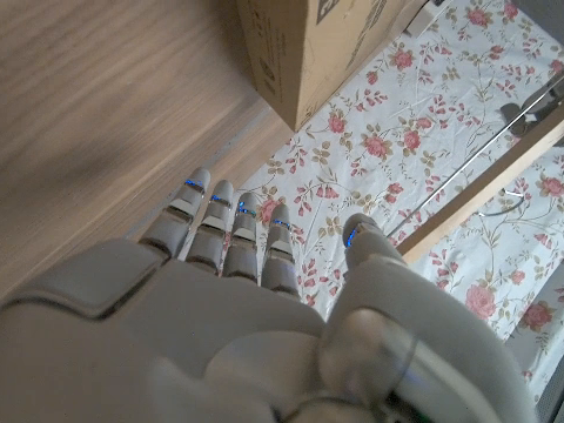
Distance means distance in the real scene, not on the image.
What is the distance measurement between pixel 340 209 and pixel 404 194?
0.19 metres

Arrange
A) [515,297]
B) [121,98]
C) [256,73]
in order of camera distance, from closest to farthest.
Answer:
1. [121,98]
2. [256,73]
3. [515,297]

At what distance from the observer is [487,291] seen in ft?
2.35

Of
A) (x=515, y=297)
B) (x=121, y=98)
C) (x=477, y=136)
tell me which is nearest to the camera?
(x=121, y=98)

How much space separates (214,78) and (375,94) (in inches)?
26.80

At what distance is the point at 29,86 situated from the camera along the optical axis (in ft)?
0.36

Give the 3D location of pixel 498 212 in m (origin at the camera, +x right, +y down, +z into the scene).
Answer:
(0.582, 0.004, 0.775)

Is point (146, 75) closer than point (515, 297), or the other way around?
point (146, 75)

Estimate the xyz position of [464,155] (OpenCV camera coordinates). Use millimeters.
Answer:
(506, -143, 797)

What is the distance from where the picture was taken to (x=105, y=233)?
25.9cm

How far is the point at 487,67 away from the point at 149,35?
42.21 inches

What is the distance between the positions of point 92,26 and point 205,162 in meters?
0.23

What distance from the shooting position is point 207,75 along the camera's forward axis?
0.21 m

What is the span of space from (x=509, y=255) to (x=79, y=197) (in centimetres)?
94.4

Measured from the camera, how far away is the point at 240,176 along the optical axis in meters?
0.56

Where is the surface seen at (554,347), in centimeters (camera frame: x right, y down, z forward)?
(66.3, 31.1, 70.7)

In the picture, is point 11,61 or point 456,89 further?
point 456,89

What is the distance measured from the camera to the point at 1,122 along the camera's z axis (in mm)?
110

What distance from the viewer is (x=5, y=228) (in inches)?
5.94

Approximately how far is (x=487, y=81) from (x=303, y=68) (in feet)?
3.16

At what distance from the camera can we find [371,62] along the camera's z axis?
32.06 inches

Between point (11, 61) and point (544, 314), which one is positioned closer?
point (11, 61)

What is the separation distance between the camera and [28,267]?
0.643 ft
